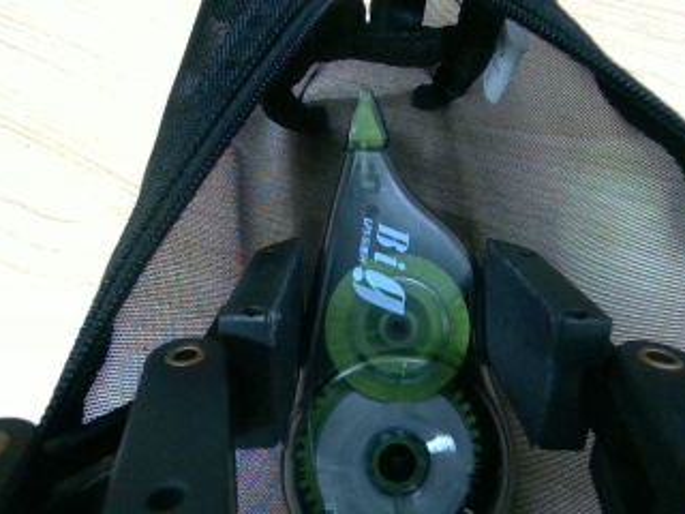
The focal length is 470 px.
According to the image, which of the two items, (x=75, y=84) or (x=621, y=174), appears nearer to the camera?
(x=621, y=174)

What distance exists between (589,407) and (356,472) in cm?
3.8

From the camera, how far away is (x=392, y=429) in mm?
79

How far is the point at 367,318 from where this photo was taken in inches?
3.33

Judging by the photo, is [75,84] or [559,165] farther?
[75,84]

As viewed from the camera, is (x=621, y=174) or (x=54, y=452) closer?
(x=54, y=452)

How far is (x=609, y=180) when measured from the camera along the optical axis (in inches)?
5.56

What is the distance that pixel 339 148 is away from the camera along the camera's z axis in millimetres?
150

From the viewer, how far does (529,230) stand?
14.0 cm

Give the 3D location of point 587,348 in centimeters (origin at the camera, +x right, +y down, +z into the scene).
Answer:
(3.6, 1.3, 6.8)

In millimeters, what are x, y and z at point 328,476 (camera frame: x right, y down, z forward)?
(-2, 37, 77)

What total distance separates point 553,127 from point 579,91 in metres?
0.02

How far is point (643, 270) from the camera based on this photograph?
135 millimetres

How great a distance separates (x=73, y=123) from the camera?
0.16 meters

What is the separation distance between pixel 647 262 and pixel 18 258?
196 millimetres

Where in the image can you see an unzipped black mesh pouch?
(619, 202)

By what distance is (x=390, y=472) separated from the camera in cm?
7.7

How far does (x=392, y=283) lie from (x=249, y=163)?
8.5cm
